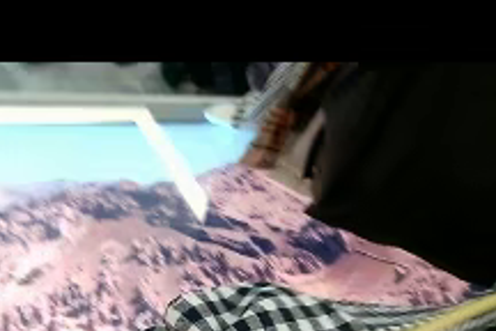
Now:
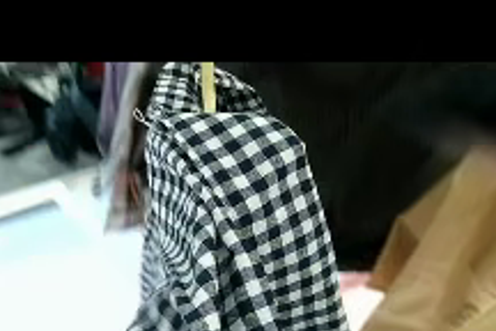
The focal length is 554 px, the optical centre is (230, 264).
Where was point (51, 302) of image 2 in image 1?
[195, 206]
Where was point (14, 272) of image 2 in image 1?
[165, 165]
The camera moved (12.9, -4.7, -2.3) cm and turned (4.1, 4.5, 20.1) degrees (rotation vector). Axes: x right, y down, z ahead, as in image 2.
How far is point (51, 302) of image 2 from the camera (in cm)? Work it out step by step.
Match in image 1: (195, 206)
Lens distortion: small
Without the rotation = (195, 206) rotated by (-4.1, -4.5, -20.1) degrees = (141, 268)
Parallax in x = 141 - 51 = 90 px
Pixels from centre = 141 - 230 = -89 px
Depth = (focal length * move right - pixels from centre * move ahead) / parallax = (554 * 12.9 - (-89) * (-2.3)) / 90 = (7146.6 - 204.7) / 90 = 6941.9 / 90 = 77.1 cm
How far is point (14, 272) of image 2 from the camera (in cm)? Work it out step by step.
Match in image 1: (165, 165)
Lens distortion: small
Without the rotation = (165, 165) rotated by (-4.1, -4.5, -20.1) degrees = (98, 240)
Parallax in x = 98 - 14 = 84 px
Pixels from centre = 98 - 230 = -132 px
Depth = (focal length * move right - pixels from centre * move ahead) / parallax = (554 * 12.9 - (-132) * (-2.3)) / 84 = (7146.6 - 303.6) / 84 = 6843 / 84 = 81.5 cm
